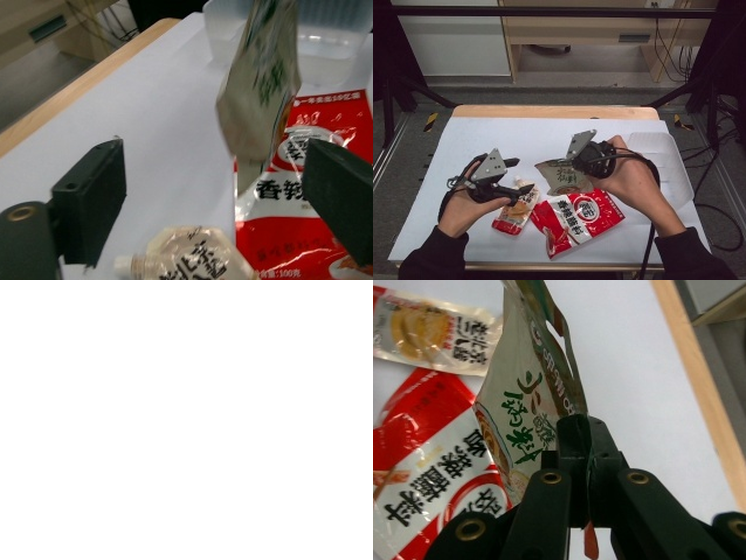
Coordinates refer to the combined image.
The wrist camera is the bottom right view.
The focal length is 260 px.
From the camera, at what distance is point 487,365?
0.277m

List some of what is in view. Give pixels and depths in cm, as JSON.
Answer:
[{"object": "small spouted pouch", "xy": [418, 332], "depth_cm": 24.9}, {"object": "red packet", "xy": [407, 473], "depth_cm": 22.6}]

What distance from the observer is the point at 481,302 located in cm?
30.8

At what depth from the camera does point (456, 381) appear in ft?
0.873

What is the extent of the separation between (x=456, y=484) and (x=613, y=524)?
8.16 inches

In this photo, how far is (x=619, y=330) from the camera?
0.385 metres

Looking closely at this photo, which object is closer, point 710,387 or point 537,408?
point 537,408

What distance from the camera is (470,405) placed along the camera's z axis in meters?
0.267

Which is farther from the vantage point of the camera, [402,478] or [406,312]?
[406,312]

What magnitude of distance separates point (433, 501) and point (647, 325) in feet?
1.267

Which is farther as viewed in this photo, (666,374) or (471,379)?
(666,374)

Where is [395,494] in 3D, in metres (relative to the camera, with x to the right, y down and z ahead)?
(-0.144, 0.065, 0.219)

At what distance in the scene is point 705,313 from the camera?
1.353 metres

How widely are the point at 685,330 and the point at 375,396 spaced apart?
0.492 metres

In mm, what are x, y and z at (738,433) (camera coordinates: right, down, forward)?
(962, 73, 1380)

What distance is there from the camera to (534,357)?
0.124 m

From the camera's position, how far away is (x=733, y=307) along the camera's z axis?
1.344 meters

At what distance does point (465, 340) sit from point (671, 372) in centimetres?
30.9
